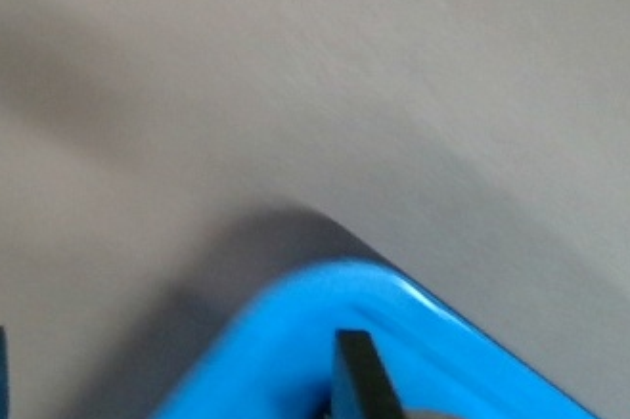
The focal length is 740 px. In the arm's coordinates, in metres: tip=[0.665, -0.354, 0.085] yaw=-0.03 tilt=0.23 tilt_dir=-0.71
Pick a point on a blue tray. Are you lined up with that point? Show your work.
Blue tray: pixel (441, 381)
Spot straight below the gripper: (135, 229)
Error right in the image: about 0.113 m
Error up in the image: about -0.073 m
Image right, in the arm's axes = (cos(yaw), sin(yaw)) = (cos(-0.03), sin(-0.03)) = (1.000, -0.030)
Image up, in the arm's axes = (-sin(yaw), cos(yaw)) = (0.030, 1.000)
Move = error right * image right + error up * image up = 0.113 * (1.000, -0.030) + (-0.073) * (0.030, 1.000) = (0.111, -0.076) m
Goal = tip + move = (0.665, -0.354) + (0.111, -0.076) = (0.776, -0.430) m
Distance to move = sqrt(0.111^2 + (-0.076)^2) = 0.135 m
Lined up (within 0.02 m)? 0.135 >= 0.02, so no
